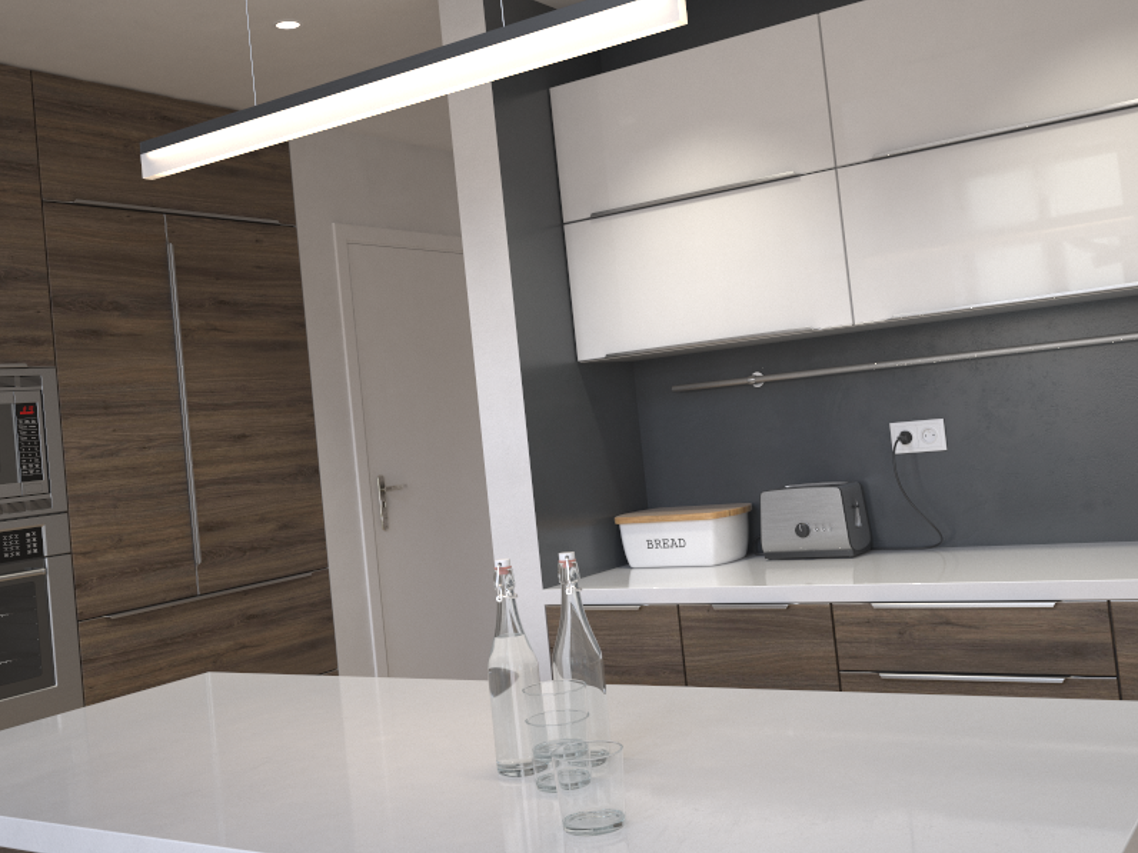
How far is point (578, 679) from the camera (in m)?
1.408
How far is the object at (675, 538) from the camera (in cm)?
363.7
